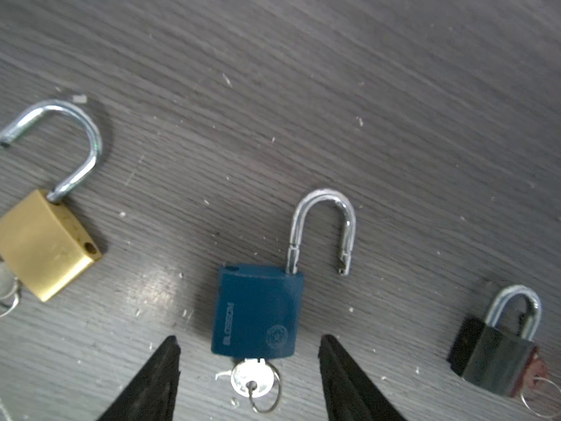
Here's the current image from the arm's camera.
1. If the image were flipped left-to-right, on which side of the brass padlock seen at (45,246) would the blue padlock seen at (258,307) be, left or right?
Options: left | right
left
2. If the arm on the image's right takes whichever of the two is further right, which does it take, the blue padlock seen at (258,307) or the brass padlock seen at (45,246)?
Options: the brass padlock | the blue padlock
the blue padlock
